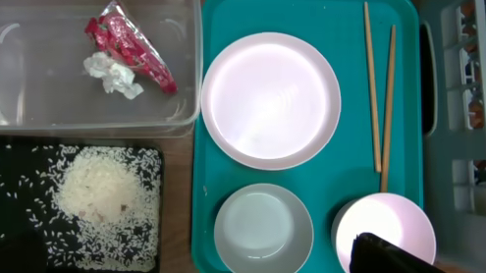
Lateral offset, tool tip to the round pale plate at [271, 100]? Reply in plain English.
Measured sideways from the fingers, the position of the round pale plate at [271, 100] is 3.8 in right.
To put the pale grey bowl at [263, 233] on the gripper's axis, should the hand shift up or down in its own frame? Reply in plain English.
In the gripper frame, pointing straight at the pale grey bowl at [263, 233] requires the gripper to move down.
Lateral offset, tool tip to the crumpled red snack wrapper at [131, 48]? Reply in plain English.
Measured sideways from the fingers, the position of the crumpled red snack wrapper at [131, 48] is 3.4 in left.
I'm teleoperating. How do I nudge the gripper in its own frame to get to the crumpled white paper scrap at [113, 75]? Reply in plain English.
The TCP reaches the crumpled white paper scrap at [113, 75] after a tool-frame translation of 4.4 in left, 1.6 in down and 12.9 in forward.
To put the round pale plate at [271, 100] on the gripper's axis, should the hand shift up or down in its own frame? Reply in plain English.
In the gripper's frame, pointing straight at the round pale plate at [271, 100] requires the gripper to move down.
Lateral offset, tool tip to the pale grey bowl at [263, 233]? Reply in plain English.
Measured sideways from the fingers, the position of the pale grey bowl at [263, 233] is 3.3 in right.
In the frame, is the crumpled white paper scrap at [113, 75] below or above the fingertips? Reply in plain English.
In the frame, the crumpled white paper scrap at [113, 75] is above the fingertips.
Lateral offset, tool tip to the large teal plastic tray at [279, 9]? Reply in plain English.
Measured sideways from the fingers, the position of the large teal plastic tray at [279, 9] is 4.4 in right.
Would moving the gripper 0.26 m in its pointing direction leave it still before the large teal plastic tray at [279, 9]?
yes
